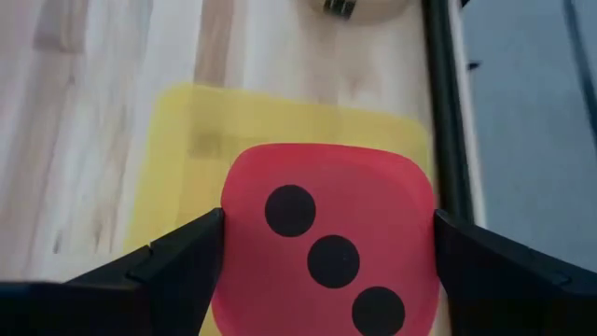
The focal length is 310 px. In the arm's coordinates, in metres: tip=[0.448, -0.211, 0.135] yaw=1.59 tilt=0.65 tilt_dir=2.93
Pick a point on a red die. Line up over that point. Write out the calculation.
Red die: pixel (328, 270)
Spot straight below the gripper: (329, 220)
Gap right in the picture ≈ -0.001 m
Gap up in the picture ≈ -0.017 m
Picture right, in the arm's axes = (cos(yaw), sin(yaw)) = (cos(1.59), sin(1.59)) = (-0.019, 1.000)
Picture up, in the arm's axes = (-sin(yaw), cos(yaw)) = (-1.000, -0.019)
Move = gap right * picture right + gap up * picture up = -0.001 * (-0.019, 1.000) + (-0.017) * (-1.000, -0.019) = (0.017, -0.001) m
Goal = tip + move = (0.448, -0.211) + (0.017, -0.001) = (0.465, -0.212) m
Distance to move = sqrt(0.017^2 + (-0.001)^2) = 0.017 m
Lined up to begin with (within 0.02 m)? 0.017 < 0.02, so yes
